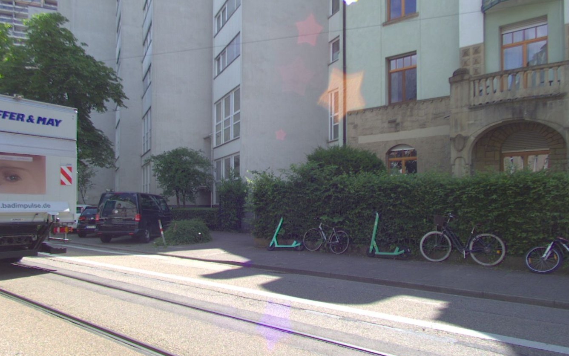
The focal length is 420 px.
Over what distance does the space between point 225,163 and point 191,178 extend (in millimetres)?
2492

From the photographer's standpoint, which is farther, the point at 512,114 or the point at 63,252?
the point at 512,114

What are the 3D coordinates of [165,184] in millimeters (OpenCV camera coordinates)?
(-6947, 359, 24256)

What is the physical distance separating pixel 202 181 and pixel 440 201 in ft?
55.7

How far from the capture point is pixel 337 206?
1215 centimetres

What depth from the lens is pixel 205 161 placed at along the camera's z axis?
87.1ft

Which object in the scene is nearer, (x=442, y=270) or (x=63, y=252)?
(x=63, y=252)

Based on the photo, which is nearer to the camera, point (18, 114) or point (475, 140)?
point (18, 114)

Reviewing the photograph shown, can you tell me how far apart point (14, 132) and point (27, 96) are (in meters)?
0.71

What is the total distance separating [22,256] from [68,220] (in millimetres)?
1027

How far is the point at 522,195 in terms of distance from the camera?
9.43m

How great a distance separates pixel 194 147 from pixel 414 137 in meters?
16.7

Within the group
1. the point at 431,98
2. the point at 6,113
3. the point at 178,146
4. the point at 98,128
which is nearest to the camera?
the point at 6,113

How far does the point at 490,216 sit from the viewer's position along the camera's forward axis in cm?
978

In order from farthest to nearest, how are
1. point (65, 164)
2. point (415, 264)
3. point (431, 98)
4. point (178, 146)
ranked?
point (178, 146), point (431, 98), point (415, 264), point (65, 164)

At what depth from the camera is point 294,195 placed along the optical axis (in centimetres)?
1300

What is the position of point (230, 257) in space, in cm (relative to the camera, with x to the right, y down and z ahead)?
(-151, 216, 1175)

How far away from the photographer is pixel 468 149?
14.0 m

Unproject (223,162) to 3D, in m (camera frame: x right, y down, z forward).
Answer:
(-3.85, -0.93, 26.44)

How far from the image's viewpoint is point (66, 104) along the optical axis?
8214 millimetres

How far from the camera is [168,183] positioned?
962 inches

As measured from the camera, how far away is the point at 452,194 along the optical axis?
406 inches

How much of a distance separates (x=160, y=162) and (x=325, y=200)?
15.5 m
